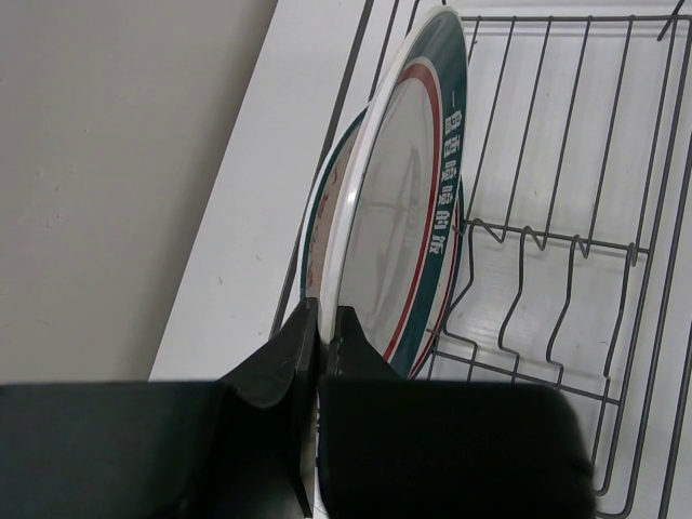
### I'm trying to figure out if pixel (496, 162) or pixel (441, 109) is closer to the camera. Which?
Options: pixel (441, 109) | pixel (496, 162)
pixel (441, 109)

### Which is farther from the spot the photo was taken from, pixel (193, 48) or pixel (673, 442)?
Options: pixel (193, 48) | pixel (673, 442)
pixel (193, 48)

### Kindly provide the distance between pixel (673, 442) and pixel (441, 109).
Options: 28.1 centimeters | 10.0 centimeters | 47.0 centimeters | 16.8 centimeters
28.1 centimeters

### I need to know which is nearer the camera, pixel (683, 345) or pixel (268, 337).
Options: pixel (268, 337) | pixel (683, 345)
pixel (683, 345)

### Has pixel (531, 298) got more than 17 centimeters of space between it and the camera?
Options: Yes | No
Yes

### Taking depth into account, what's the distance between pixel (683, 345) and pixel (496, 162)?
Options: 11.8 centimeters | 19.5 centimeters
19.5 centimeters

